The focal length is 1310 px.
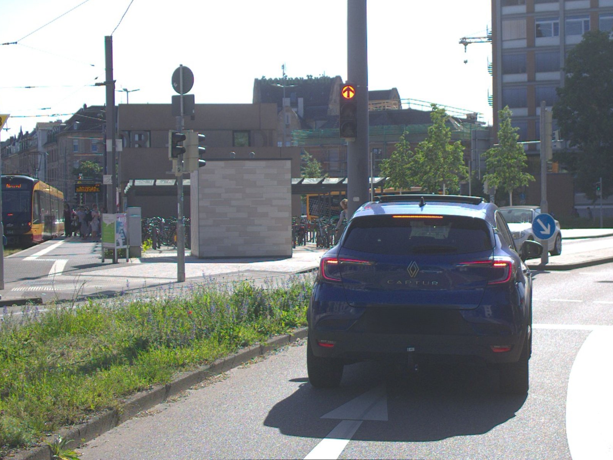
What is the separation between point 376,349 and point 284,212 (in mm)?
27942

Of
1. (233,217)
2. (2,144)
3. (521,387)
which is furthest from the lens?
(233,217)

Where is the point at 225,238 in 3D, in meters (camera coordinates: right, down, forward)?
(-2.35, 0.25, 37.81)

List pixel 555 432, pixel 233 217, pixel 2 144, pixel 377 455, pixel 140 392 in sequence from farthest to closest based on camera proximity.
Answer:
pixel 233 217 > pixel 2 144 > pixel 140 392 > pixel 555 432 > pixel 377 455

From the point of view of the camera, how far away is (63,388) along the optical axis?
9111mm

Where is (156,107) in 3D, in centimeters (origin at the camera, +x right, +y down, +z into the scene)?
(-859, -693, 7511)

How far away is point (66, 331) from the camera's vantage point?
1300 centimetres

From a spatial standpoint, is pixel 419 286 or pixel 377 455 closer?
pixel 377 455

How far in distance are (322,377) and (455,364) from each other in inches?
47.0

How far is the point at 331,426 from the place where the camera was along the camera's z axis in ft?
30.0

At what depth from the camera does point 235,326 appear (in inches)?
510

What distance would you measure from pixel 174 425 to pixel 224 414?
1.85ft

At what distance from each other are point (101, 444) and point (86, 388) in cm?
122

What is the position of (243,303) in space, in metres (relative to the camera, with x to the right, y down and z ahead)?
(-0.69, 0.80, 14.40)

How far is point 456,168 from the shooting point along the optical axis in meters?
57.1

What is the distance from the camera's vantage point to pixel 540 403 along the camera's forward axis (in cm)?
1042

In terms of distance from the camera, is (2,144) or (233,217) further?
(233,217)

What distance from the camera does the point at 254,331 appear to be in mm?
13150

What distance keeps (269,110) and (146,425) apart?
221ft

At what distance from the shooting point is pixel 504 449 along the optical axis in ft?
27.6

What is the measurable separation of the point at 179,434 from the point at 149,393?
104cm

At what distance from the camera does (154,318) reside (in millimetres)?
14422

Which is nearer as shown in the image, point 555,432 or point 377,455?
point 377,455
